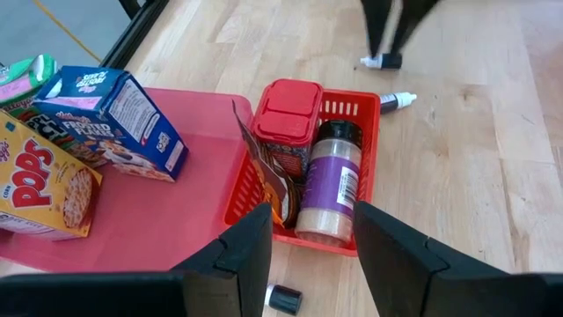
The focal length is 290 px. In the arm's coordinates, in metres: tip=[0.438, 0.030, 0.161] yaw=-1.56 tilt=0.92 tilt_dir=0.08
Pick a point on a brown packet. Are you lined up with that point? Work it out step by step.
Brown packet: pixel (282, 196)
Going straight down, the gripper lands at: (315, 285)
Error right in the image ~ -0.018 m
Error up in the image ~ 0.038 m
Image right, in the arm's axes = (cos(yaw), sin(yaw)) = (cos(-1.56), sin(-1.56)) = (0.011, -1.000)
Image up, in the arm's axes = (-sin(yaw), cos(yaw)) = (1.000, 0.011)
Move = error right * image right + error up * image up = -0.018 * (0.011, -1.000) + 0.038 * (1.000, 0.011) = (0.038, 0.018) m
New position = tip + move = (0.438, 0.030) + (0.038, 0.018) = (0.476, 0.048) m
Distance to move = sqrt(0.038**2 + 0.018**2) = 0.042 m
Lined up (within 0.02 m)? 0.042 >= 0.02, so no
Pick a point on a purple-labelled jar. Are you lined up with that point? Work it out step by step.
Purple-labelled jar: pixel (323, 227)
Going straight down, the gripper lands at: (315, 285)
Error right in the image ~ 0.008 m
Error up in the image ~ 0.034 m
Image right, in the arm's axes = (cos(yaw), sin(yaw)) = (cos(-1.56), sin(-1.56)) = (0.011, -1.000)
Image up, in the arm's axes = (-sin(yaw), cos(yaw)) = (1.000, 0.011)
Move = error right * image right + error up * image up = 0.008 * (0.011, -1.000) + 0.034 * (1.000, 0.011) = (0.034, -0.008) m
New position = tip + move = (0.438, 0.030) + (0.034, -0.008) = (0.472, 0.022) m
Distance to move = sqrt(0.034**2 + (-0.008)**2) = 0.035 m
Lined up (within 0.02 m)? 0.035 >= 0.02, so no
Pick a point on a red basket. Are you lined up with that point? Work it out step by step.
Red basket: pixel (353, 106)
Going straight down, the gripper lands at: (315, 285)
Error right in the image ~ 0.047 m
Error up in the image ~ 0.154 m
Image right, in the arm's axes = (cos(yaw), sin(yaw)) = (cos(-1.56), sin(-1.56)) = (0.011, -1.000)
Image up, in the arm's axes = (-sin(yaw), cos(yaw)) = (1.000, 0.011)
Move = error right * image right + error up * image up = 0.047 * (0.011, -1.000) + 0.154 * (1.000, 0.011) = (0.155, -0.045) m
New position = tip + move = (0.438, 0.030) + (0.155, -0.045) = (0.593, -0.015) m
Distance to move = sqrt(0.155**2 + (-0.045)**2) = 0.161 m
Lined up (within 0.02 m)? 0.161 >= 0.02, so no
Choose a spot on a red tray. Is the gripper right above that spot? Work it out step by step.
Red tray: pixel (157, 217)
Going straight down, the gripper lands at: (315, 285)
Error right in the image ~ -0.161 m
Error up in the image ~ 0.070 m
Image right, in the arm's axes = (cos(yaw), sin(yaw)) = (cos(-1.56), sin(-1.56)) = (0.011, -1.000)
Image up, in the arm's axes = (-sin(yaw), cos(yaw)) = (1.000, 0.011)
Move = error right * image right + error up * image up = -0.161 * (0.011, -1.000) + 0.070 * (1.000, 0.011) = (0.068, 0.162) m
New position = tip + move = (0.438, 0.030) + (0.068, 0.162) = (0.506, 0.192) m
Distance to move = sqrt(0.068**2 + 0.162**2) = 0.176 m
Lined up (within 0.02 m)? 0.176 >= 0.02, so no
